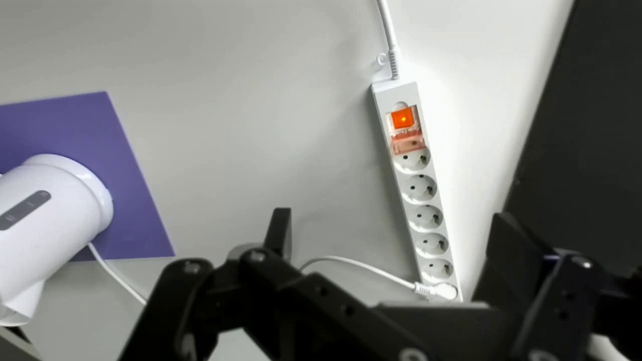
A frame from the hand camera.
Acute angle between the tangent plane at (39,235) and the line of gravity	2 deg
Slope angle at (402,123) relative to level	9 deg
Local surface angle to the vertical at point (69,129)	89 deg
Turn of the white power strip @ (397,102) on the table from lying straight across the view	72 deg
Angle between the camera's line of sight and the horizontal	60 deg
